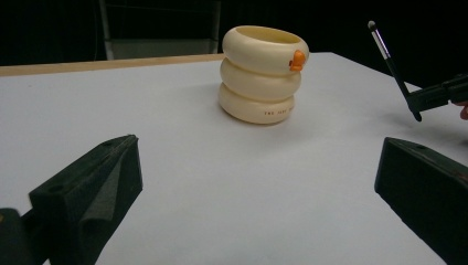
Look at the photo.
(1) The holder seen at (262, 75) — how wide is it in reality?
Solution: 9.8 centimetres.
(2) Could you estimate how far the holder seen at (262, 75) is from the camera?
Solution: 26.5 centimetres.
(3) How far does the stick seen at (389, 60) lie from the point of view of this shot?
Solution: 31.5 centimetres.
